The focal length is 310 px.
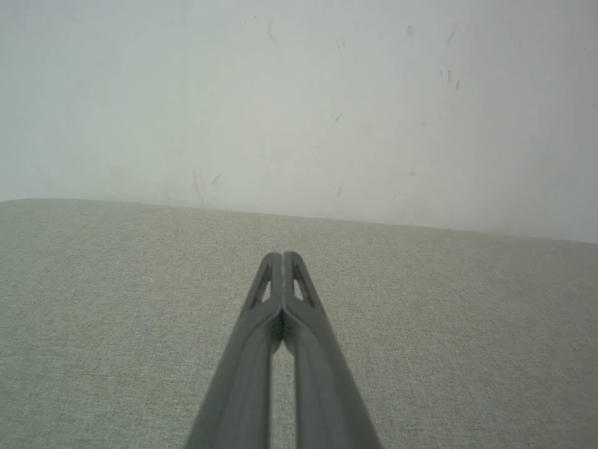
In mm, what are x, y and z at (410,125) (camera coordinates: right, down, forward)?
(194, -174, 532)

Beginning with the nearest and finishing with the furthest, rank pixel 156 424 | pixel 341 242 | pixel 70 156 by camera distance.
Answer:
1. pixel 156 424
2. pixel 341 242
3. pixel 70 156

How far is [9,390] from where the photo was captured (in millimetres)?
195

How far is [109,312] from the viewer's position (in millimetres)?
257

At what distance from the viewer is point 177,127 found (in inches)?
20.39

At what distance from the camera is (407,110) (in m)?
0.52

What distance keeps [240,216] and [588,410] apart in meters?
0.39

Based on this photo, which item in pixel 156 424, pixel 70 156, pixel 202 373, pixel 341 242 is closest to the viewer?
pixel 156 424

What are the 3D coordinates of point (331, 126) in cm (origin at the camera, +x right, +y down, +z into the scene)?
(5.5, -17.1, 52.8)

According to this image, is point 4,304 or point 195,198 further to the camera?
point 195,198

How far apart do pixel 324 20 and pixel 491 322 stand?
450mm

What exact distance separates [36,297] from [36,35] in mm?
427

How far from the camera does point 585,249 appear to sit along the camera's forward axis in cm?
46.8

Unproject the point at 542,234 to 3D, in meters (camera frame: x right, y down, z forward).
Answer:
(0.528, 0.022, 0.663)

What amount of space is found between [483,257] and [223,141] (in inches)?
17.19

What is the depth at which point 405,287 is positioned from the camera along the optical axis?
32.2cm

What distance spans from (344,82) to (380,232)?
0.25m

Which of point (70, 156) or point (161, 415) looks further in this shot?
point (70, 156)

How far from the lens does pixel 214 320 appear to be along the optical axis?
256 millimetres

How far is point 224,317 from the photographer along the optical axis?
0.26 meters

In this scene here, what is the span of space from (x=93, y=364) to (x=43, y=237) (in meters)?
0.22

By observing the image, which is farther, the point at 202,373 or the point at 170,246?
the point at 170,246

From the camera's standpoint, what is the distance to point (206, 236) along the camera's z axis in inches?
14.71
